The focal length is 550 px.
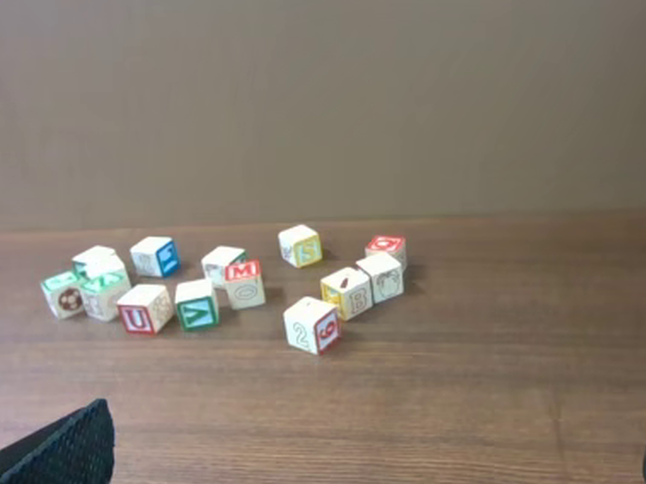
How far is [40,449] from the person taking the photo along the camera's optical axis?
0.080 metres

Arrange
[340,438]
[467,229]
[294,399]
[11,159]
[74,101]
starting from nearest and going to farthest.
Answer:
[340,438] < [294,399] < [467,229] < [74,101] < [11,159]

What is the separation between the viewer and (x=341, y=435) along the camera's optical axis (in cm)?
34.8

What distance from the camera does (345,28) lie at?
1.824 feet

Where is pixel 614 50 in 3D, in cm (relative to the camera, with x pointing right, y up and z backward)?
(28.7, 18.9, -51.3)

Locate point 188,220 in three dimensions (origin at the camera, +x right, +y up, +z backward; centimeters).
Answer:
(-16.2, 2.6, -69.7)

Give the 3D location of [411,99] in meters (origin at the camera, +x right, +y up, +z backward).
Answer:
(0.095, 0.150, -0.576)

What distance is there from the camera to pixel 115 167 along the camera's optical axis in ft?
2.236

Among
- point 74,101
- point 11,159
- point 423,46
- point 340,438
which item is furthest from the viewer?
point 11,159

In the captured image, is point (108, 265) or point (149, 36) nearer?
point (108, 265)

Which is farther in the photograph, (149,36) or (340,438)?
(149,36)

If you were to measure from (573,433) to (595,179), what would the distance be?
34.9 centimetres

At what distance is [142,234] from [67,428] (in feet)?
2.048

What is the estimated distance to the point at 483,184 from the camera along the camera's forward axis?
603 millimetres

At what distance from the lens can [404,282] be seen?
50.1 centimetres

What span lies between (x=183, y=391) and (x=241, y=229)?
0.280m

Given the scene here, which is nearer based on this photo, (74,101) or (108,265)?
(108,265)

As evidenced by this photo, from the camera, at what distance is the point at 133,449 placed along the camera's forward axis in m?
0.366

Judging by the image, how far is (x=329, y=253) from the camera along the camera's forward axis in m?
0.577

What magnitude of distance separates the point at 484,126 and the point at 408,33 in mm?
126

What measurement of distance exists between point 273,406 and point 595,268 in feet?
1.012

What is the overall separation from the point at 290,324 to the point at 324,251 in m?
0.164

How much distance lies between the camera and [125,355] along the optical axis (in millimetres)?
461
